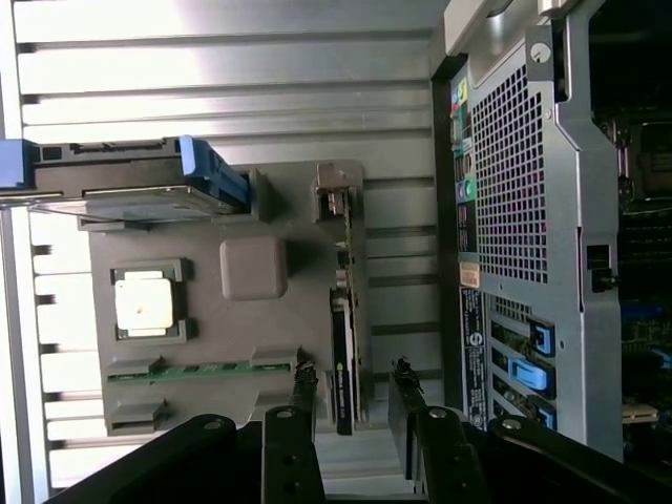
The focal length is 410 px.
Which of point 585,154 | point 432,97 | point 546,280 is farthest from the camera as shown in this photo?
point 432,97

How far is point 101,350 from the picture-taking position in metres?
0.326

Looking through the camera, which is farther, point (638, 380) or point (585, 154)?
point (638, 380)

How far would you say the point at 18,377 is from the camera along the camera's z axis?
33.3 cm

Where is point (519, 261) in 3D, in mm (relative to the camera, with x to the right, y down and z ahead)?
(101, 3, 225)

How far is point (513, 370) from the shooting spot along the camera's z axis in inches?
8.60

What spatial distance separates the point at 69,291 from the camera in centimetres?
33.3

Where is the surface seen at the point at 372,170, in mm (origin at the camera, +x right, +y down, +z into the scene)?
(30, -70, 334)

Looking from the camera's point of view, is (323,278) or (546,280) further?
(323,278)

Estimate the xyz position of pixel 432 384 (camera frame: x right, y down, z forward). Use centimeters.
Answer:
(8.0, 10.6, 34.0)

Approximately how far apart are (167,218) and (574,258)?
0.262 metres

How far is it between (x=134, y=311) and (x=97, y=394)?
0.292 feet

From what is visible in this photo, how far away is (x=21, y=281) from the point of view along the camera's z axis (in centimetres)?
33.0

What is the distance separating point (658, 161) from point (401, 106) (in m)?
0.204

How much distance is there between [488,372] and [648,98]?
24.7 cm

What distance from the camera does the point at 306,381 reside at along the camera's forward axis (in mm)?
140

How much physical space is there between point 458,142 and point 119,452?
14.42 inches

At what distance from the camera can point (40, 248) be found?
0.332 metres

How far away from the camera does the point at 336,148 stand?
0.333m

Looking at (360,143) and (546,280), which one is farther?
(360,143)

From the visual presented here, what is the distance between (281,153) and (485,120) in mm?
156

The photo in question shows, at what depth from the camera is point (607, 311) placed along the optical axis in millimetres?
170

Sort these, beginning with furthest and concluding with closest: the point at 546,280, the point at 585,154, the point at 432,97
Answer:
1. the point at 432,97
2. the point at 546,280
3. the point at 585,154
